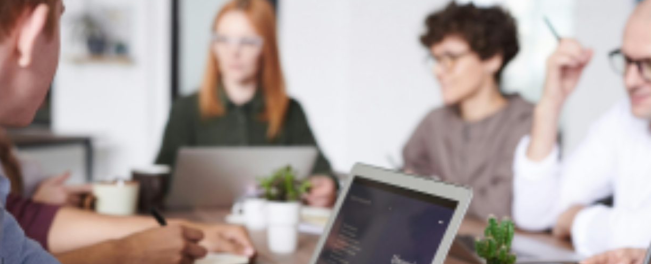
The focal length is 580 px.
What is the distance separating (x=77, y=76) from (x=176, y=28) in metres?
0.87

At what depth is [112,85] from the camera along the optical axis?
187 inches

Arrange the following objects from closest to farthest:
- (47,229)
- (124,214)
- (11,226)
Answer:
1. (11,226)
2. (47,229)
3. (124,214)

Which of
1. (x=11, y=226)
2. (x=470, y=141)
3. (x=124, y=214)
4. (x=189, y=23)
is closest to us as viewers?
(x=11, y=226)

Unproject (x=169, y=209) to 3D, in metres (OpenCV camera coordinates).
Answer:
(-0.47, 0.23, 1.75)

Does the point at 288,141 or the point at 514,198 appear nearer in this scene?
the point at 514,198

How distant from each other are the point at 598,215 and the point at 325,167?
961mm

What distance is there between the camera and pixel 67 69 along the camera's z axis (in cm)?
463

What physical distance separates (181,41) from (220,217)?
349 cm

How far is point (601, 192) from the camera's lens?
1642 millimetres

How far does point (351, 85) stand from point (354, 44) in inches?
14.4

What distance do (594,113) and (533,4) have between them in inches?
41.7

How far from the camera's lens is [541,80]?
4.75m

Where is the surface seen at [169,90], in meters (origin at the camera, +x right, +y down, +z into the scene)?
(-1.30, -0.35, 4.86)

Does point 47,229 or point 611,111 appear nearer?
point 47,229

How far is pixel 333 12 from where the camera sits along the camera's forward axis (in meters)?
5.21

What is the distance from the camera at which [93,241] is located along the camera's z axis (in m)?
1.27

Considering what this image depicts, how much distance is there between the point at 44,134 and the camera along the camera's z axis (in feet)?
14.0

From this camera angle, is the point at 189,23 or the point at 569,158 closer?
the point at 569,158

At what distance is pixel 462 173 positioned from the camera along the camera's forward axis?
2.16m

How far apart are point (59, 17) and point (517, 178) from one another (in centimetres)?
144

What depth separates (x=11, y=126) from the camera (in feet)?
2.36

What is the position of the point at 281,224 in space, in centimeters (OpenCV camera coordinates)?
(-10, 20, 127)
